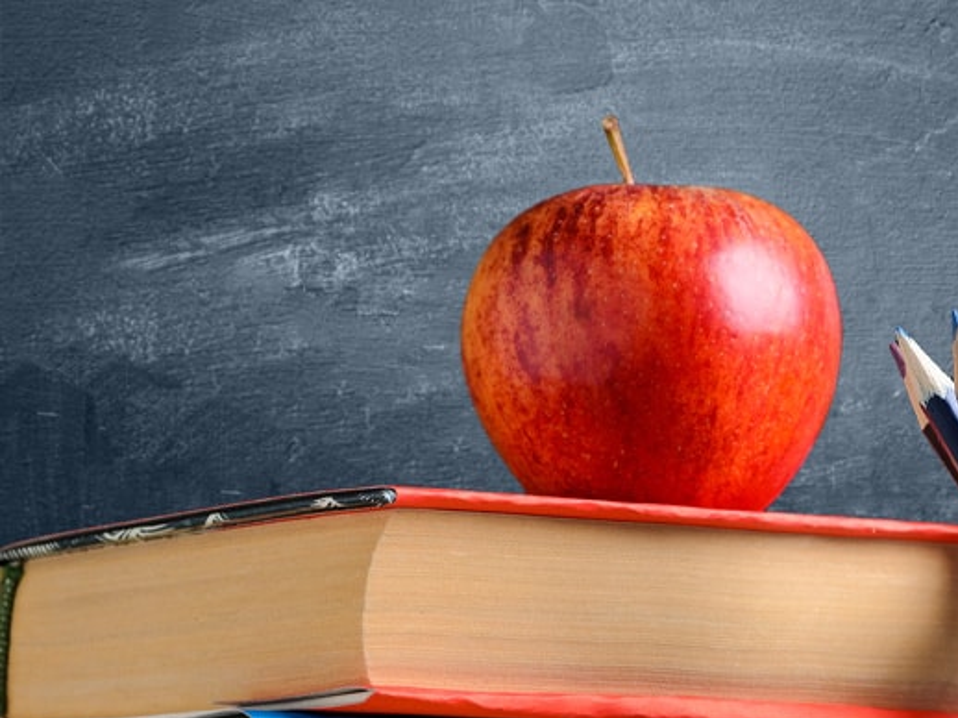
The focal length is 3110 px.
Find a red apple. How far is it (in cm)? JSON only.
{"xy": [651, 345], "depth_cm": 58.6}
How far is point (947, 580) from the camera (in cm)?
58.1
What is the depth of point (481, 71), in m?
0.705
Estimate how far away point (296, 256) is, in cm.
69.7
